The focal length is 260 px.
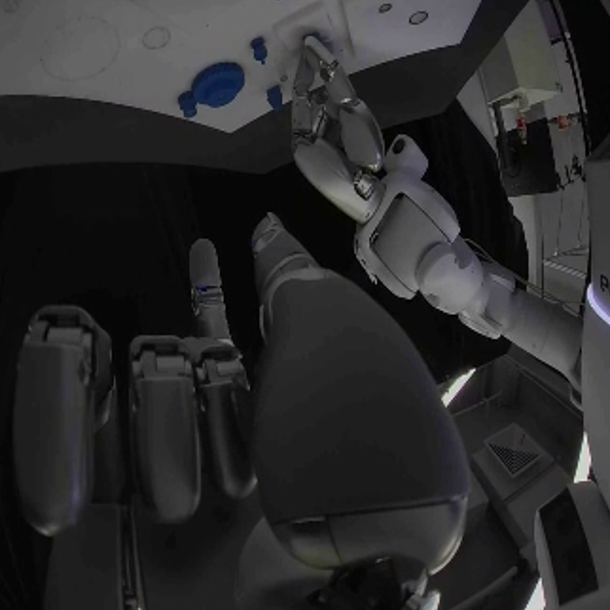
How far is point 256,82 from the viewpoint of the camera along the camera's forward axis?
276mm

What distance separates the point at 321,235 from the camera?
3.466 ft

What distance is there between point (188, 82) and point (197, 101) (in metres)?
0.022

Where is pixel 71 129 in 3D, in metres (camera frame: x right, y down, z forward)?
(-0.249, -0.161, 0.174)

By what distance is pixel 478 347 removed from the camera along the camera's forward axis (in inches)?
51.97

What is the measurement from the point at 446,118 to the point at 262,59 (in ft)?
4.323

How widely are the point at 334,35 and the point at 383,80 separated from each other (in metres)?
0.195

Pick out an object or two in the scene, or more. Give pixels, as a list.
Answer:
- board (76, 48)

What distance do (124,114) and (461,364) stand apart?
63.83 inches

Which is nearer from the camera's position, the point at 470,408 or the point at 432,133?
the point at 432,133

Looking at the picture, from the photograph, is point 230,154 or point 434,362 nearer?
point 230,154

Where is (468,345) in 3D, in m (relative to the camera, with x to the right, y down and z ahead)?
(0.935, 0.176, 1.296)

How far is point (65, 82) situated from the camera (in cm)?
11.7

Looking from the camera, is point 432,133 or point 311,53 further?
point 432,133

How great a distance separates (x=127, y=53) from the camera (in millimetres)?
136

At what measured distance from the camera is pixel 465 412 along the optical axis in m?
2.618

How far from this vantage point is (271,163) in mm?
771

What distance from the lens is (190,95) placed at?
0.764 ft
